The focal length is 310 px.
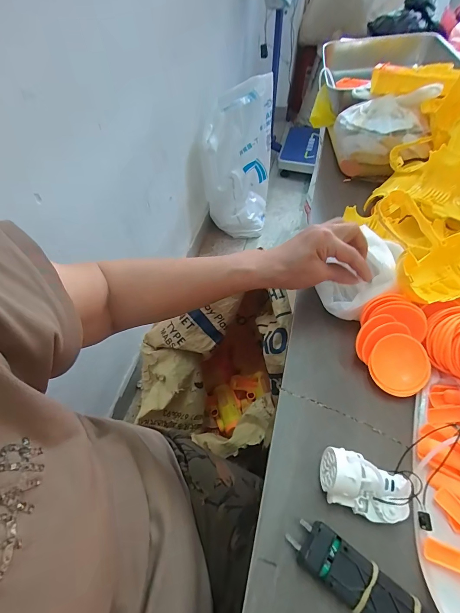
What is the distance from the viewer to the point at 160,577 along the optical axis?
0.247 m

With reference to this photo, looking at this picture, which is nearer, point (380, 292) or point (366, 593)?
point (366, 593)

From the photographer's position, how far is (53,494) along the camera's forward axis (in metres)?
0.163

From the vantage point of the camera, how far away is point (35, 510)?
0.153 meters

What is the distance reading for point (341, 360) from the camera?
34.1cm

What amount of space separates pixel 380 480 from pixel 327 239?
21.9 cm

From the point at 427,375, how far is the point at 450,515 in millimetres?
117

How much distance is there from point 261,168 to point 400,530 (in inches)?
55.90

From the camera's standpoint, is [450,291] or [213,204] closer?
[450,291]

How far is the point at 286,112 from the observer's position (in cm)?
205.6

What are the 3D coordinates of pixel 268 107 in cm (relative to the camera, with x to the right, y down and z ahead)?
(15.9, -82.7, 127.8)

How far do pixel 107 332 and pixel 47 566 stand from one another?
0.770 feet

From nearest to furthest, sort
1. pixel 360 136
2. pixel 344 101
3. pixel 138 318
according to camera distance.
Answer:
pixel 138 318
pixel 360 136
pixel 344 101

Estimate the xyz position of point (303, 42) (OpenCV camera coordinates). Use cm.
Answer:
(43.5, -156.4, 182.6)

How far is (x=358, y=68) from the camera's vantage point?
75.0cm

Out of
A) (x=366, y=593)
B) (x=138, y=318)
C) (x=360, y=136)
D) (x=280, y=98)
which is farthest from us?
(x=280, y=98)

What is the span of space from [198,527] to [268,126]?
4.751 feet

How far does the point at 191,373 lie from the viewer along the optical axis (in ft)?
2.237

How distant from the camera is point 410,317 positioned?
323mm

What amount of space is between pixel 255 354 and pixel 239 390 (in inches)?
4.70

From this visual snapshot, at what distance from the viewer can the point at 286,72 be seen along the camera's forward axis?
183.5 centimetres

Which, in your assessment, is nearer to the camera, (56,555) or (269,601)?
(56,555)

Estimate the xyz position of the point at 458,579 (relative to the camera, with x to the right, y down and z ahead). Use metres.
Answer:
(0.173, 0.206, 0.232)
